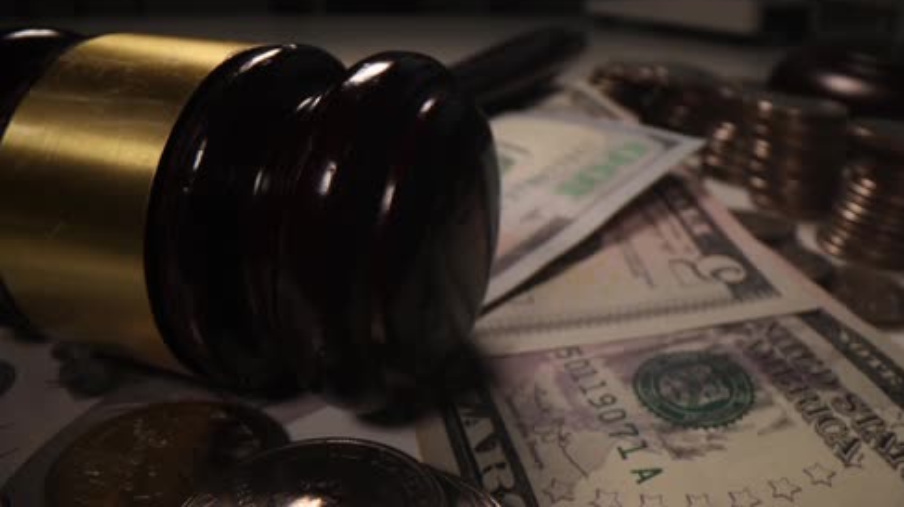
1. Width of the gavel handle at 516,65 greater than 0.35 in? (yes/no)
yes
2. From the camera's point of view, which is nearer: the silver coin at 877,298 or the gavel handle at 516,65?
The silver coin is closer.
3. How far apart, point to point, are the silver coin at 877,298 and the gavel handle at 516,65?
About 15.9 cm, straight-line.
